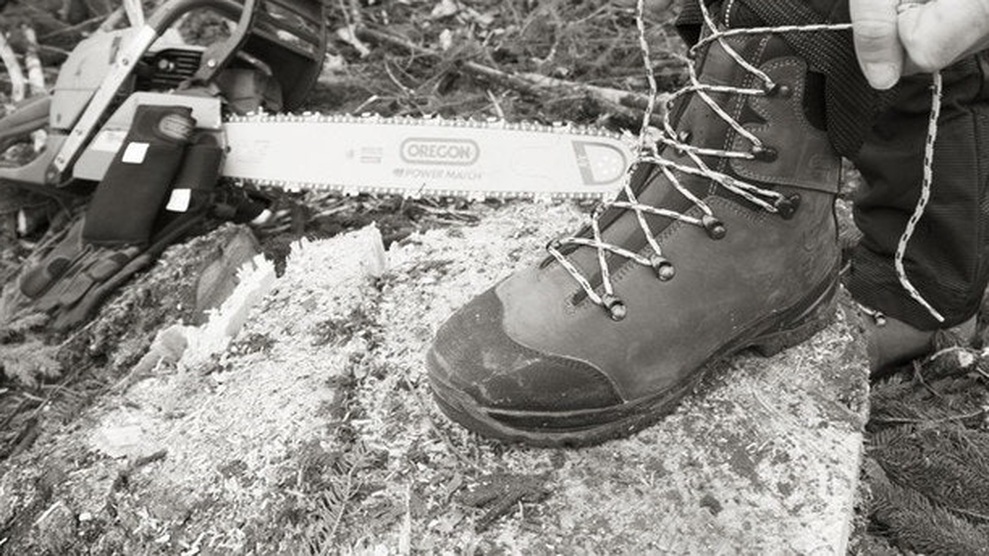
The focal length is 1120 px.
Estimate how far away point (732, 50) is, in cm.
68.6
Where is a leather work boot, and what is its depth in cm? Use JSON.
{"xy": [663, 264], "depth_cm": 69.3}
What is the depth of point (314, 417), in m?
0.715
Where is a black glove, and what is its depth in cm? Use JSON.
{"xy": [128, 215], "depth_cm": 104.1}
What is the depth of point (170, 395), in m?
0.770
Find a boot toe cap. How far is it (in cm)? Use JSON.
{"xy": [509, 370], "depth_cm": 67.7}
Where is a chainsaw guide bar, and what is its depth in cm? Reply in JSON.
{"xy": [425, 155], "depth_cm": 107.9}
